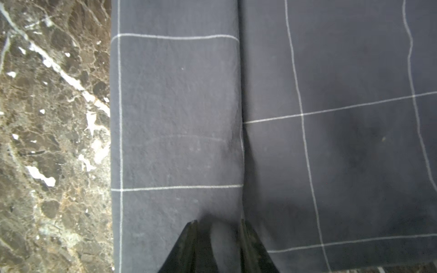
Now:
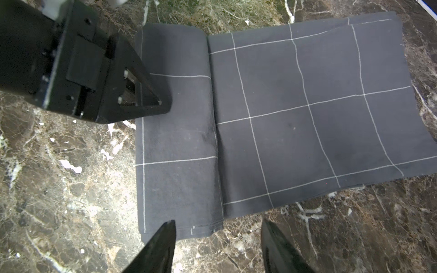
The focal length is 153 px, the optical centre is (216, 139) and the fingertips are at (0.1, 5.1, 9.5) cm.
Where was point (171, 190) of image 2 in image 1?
[164, 237]
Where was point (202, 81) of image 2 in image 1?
[223, 46]
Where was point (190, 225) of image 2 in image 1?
out of view
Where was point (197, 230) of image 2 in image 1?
out of view
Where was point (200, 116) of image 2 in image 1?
[218, 111]
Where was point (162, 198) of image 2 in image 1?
[149, 250]
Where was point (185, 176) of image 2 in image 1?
[189, 215]
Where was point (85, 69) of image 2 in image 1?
out of view
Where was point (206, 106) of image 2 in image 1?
[229, 93]
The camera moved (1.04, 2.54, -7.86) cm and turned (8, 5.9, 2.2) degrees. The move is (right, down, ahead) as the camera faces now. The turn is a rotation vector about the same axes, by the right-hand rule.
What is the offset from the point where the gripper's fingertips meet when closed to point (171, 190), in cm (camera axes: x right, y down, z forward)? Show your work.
In image 1: (164, 237)
Lens distortion: small
Corrected for the turn = (164, 237) rotated by (-8, -5.9, -2.2) degrees = (143, 278)
Parallax in y = 278 - 190 = 88 px
Pixels from centre = 278 - 139 = 139 px
Depth = (focal length · move down - pixels from centre · move ahead) / parallax = (153 · 2.54 - 139 · (-7.86)) / 88 = (388.62 - (-1092.54)) / 88 = 1481.16 / 88 = 16.8 cm
Right of the camera ≈ -4.9 cm
Down from the camera ≈ 5.2 cm
From the fingertips = (right, down, depth) - fingertips = (-4.9, 5.2, 16.8) - (0.1, 5.1, 9.5) = (-5.0, 0.1, 7.3) cm
Between the fingers? no
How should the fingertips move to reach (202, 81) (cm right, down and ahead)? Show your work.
In image 1: (223, 46)
Lens distortion: small
Corrected for the turn = (223, 46) rotated by (-8, -5.9, -2.2) degrees = (204, 73)
Parallax in y = 73 - 81 = -8 px, too small to triangulate
Depth ≈ 19.0 cm
Right of the camera ≈ -1.7 cm
Down from the camera ≈ -6.7 cm
From the fingertips = (right, down, depth) - fingertips = (-1.7, -6.7, 19.0) - (0.1, 5.1, 9.5) = (-1.8, -11.8, 9.5) cm
Between the fingers? no
